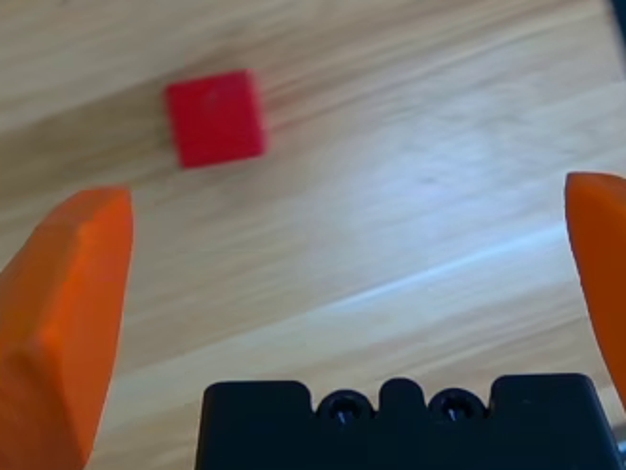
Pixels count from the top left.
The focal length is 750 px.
The span of the red cube from edge to edge is 4.1 cm.
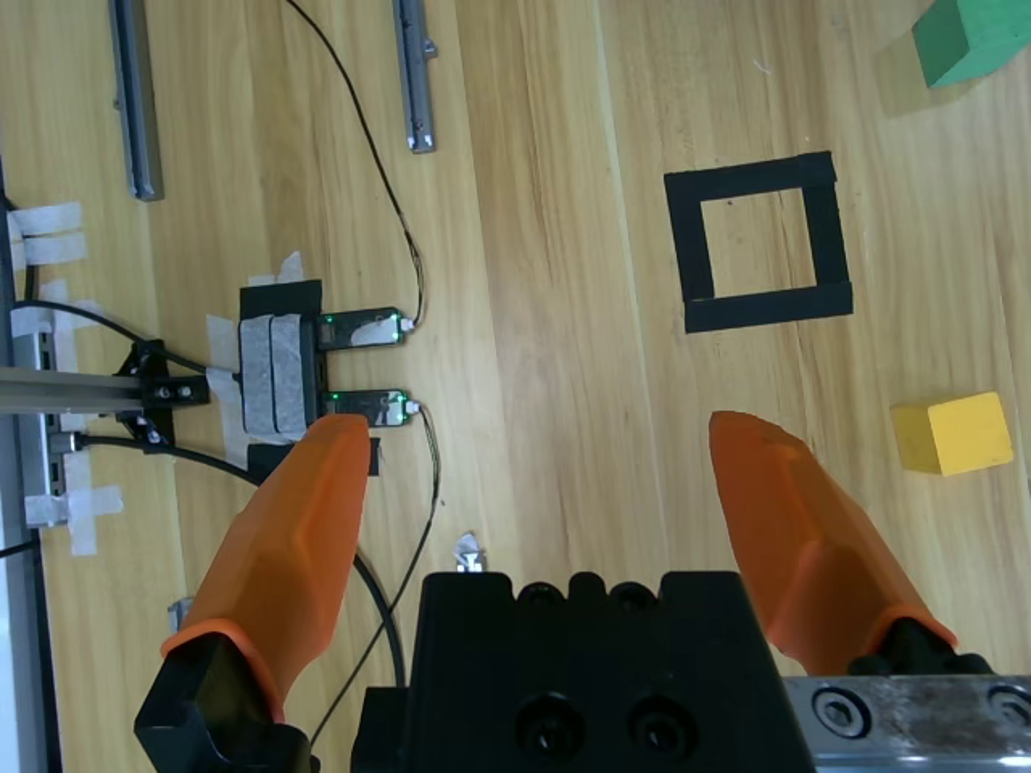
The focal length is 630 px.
The span of the black tape square from edge to edge is 10.2 cm.
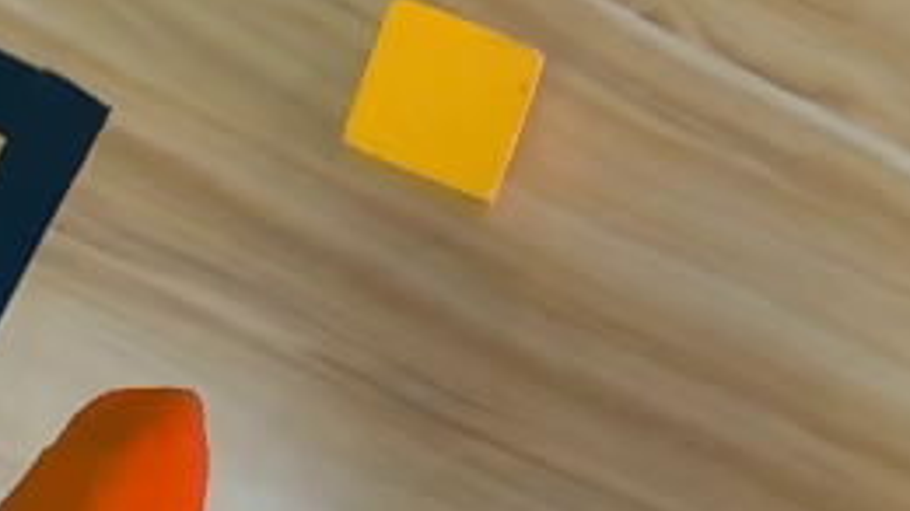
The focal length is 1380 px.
The span of the yellow cube from edge to edge is 3.9 cm.
